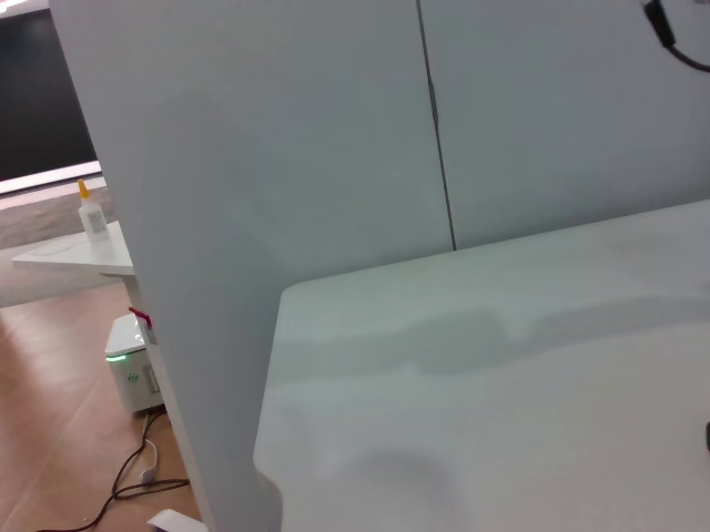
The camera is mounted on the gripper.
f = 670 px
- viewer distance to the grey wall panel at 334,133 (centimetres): 74.6
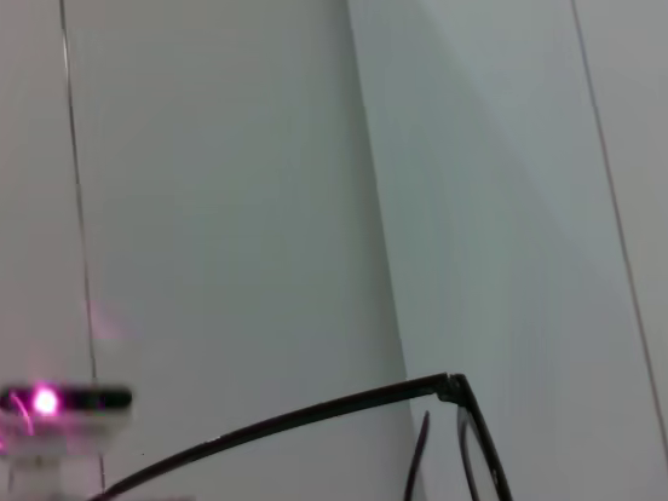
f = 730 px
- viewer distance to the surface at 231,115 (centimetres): 83.1
